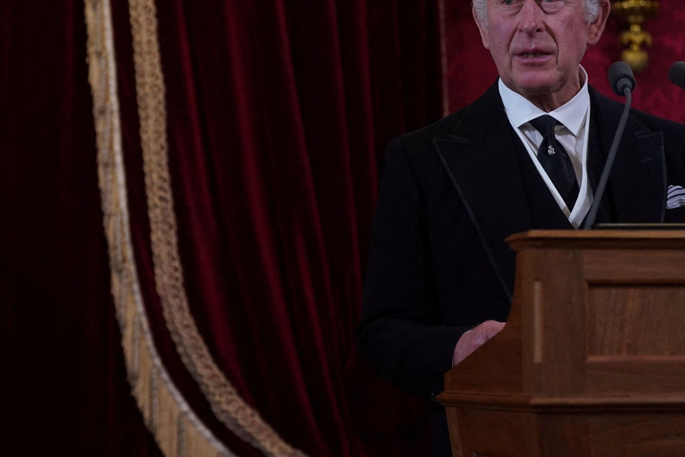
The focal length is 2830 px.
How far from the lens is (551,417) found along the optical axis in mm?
2515

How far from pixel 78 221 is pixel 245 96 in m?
0.43

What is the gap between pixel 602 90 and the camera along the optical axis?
20.4 feet

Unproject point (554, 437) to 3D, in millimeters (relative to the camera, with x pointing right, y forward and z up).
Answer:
(188, 2521, -185)

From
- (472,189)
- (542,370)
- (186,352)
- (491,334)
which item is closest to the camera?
(542,370)

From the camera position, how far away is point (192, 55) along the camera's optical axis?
595cm

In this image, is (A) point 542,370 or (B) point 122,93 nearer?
(A) point 542,370

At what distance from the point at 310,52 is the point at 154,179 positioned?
475 mm

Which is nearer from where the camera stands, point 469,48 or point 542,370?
point 542,370

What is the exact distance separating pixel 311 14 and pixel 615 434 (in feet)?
11.6

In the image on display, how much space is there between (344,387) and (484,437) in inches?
121

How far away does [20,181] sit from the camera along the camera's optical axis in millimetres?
5818

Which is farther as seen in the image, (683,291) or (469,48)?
(469,48)

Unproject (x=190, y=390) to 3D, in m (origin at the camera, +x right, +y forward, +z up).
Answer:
(-0.31, 5.79, -0.33)

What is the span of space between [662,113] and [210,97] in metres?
1.04

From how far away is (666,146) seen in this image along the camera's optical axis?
12.0ft

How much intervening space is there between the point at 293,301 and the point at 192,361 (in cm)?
28

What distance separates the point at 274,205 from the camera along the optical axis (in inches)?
233

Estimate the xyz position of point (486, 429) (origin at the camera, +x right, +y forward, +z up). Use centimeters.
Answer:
(14, 279, -20)

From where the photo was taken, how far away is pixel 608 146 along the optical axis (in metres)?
3.57

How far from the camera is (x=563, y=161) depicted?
3.56 metres

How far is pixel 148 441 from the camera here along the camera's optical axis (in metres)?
5.84

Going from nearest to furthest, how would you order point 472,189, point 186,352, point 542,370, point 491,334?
1. point 542,370
2. point 491,334
3. point 472,189
4. point 186,352
